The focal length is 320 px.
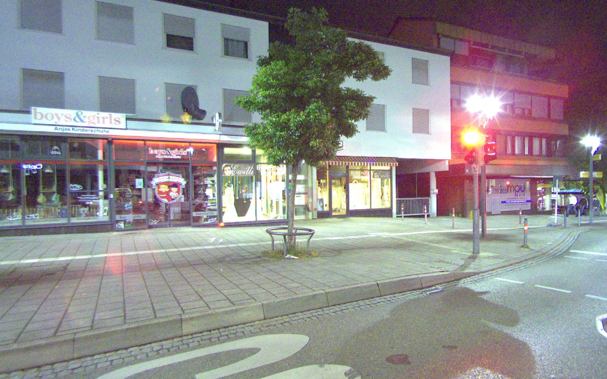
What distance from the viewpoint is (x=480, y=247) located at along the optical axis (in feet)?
29.8

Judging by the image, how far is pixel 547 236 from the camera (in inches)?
464

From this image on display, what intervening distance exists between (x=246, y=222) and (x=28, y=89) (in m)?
9.67

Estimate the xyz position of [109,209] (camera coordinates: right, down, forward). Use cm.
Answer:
(-635, 64, 1038)

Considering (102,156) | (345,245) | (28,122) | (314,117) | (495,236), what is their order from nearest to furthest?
(314,117)
(345,245)
(28,122)
(102,156)
(495,236)

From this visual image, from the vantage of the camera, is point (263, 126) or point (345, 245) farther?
point (345, 245)

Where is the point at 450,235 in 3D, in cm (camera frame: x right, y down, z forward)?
(517, 157, 1104)

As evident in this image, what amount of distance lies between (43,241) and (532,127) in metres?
30.5

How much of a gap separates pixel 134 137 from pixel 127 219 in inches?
111

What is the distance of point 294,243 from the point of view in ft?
28.3

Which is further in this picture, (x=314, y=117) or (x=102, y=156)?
(x=102, y=156)

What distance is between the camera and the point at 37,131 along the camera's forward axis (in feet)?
31.5

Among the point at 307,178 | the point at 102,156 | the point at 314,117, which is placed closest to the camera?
the point at 314,117

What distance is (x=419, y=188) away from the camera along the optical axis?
24.2m

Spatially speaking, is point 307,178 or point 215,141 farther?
point 307,178

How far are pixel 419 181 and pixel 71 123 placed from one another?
21714 mm

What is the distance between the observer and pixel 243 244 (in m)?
8.39

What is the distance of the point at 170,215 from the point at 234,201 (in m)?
3.01

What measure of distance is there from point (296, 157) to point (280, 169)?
5.87m

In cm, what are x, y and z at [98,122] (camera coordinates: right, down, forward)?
(-623, -195, 963)

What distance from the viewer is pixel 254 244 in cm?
841

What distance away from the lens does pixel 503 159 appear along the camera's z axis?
77.3 feet

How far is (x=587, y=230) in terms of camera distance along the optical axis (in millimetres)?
14348
